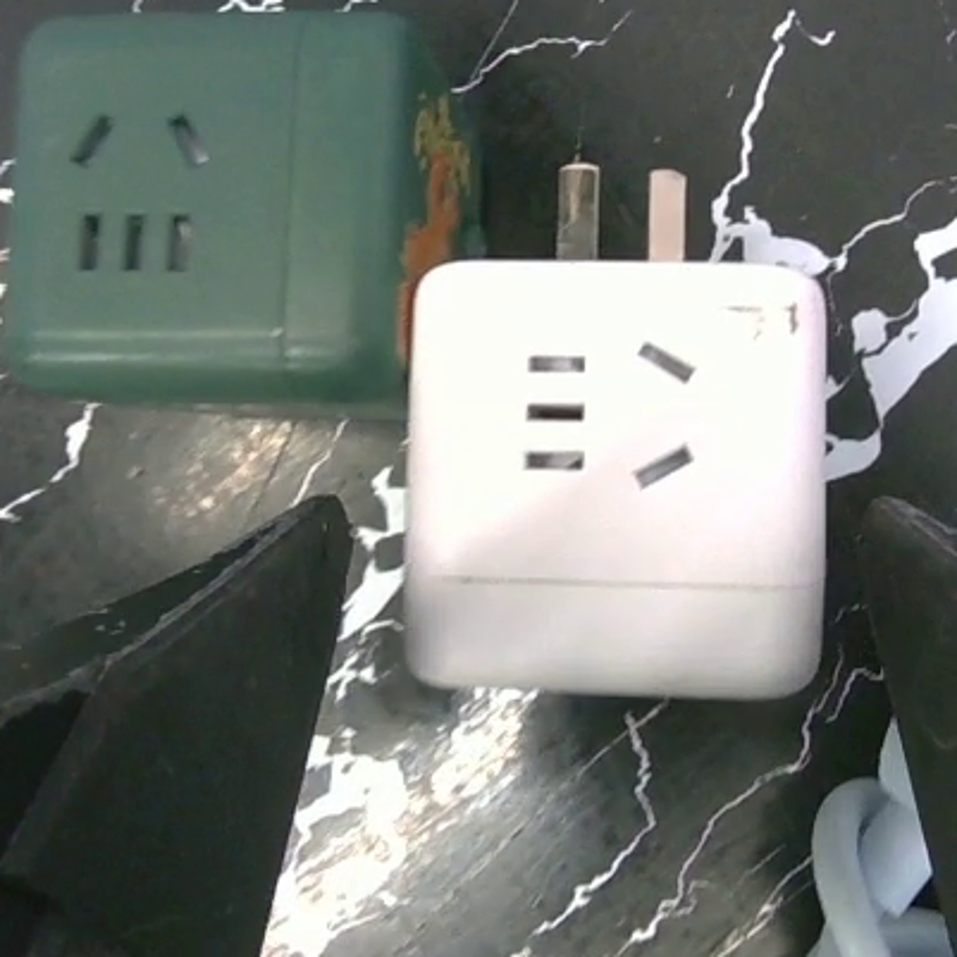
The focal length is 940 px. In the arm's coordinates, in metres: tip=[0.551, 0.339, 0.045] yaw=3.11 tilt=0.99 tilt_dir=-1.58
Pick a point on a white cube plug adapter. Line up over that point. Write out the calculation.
White cube plug adapter: at (616, 418)
Where the gripper would land: (602, 516)
Error right in the image ≈ 0.004 m
Error up in the image ≈ 0.013 m
Image right, in the arm's axes = (cos(yaw), sin(yaw)) = (cos(3.11), sin(3.11)) = (-1.000, 0.032)
Image up, in the arm's axes = (-sin(yaw), cos(yaw)) = (-0.032, -1.000)
Move = error right × image right + error up × image up = 0.004 × (-1.000, 0.032) + 0.013 × (-0.032, -1.000) = (-0.004, -0.013) m
New position = tip + move = (0.551, 0.339) + (-0.004, -0.013) = (0.547, 0.326) m
Distance to move = √((-0.004)² + (-0.013)²) = 0.014 m
Lined up before moving (within 0.02 m)? 0.014 < 0.02, so yes
